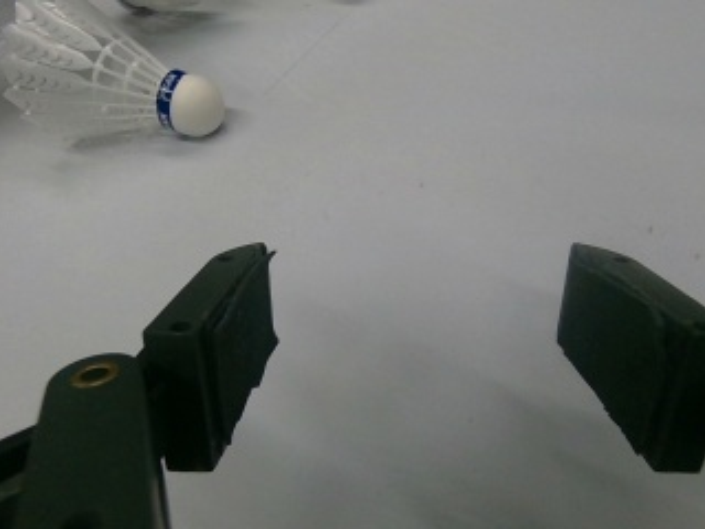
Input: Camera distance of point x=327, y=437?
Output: approximately 4.6 inches
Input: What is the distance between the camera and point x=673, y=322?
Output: approximately 2.6 inches
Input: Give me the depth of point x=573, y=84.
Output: approximately 7.5 inches
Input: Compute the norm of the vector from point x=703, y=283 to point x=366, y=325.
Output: approximately 3.6 inches
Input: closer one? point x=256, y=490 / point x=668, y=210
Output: point x=256, y=490
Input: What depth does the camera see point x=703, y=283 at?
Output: approximately 4.8 inches
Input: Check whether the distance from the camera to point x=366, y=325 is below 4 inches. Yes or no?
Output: no
